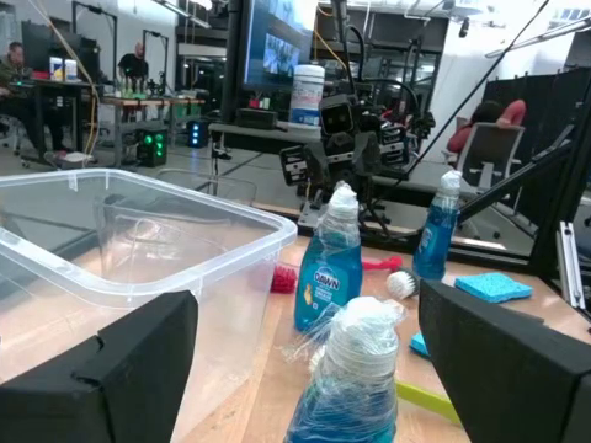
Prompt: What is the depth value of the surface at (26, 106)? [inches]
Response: Roughly 159.0 in

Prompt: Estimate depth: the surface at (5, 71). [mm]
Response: Roughly 3791 mm

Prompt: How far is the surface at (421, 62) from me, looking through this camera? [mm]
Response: Roughly 4832 mm

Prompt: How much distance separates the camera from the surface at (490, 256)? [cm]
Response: Roughly 76.1 cm

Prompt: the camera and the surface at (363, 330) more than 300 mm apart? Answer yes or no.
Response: No

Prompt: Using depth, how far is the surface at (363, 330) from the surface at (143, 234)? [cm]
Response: Roughly 32.3 cm

